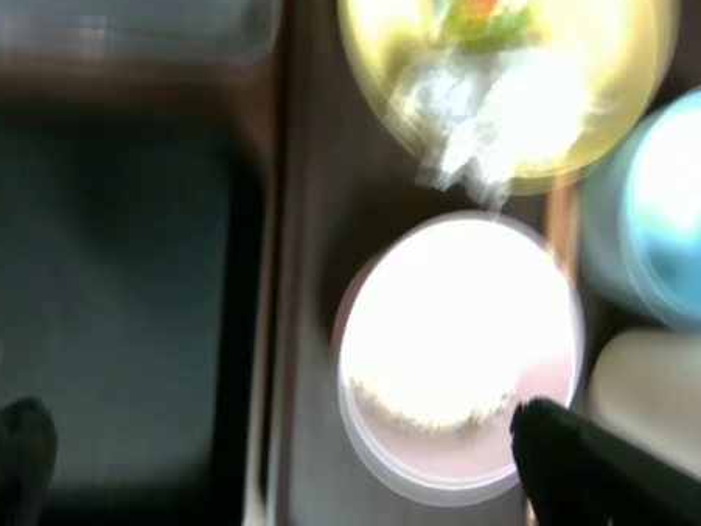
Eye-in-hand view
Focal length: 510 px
Checking alignment with the yellow plate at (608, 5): does the arm go left or right?
Answer:
right
How far in the gripper's pointing direction does the yellow plate lie beyond the fingertips (cm)? Digits only.
Answer:
24.3
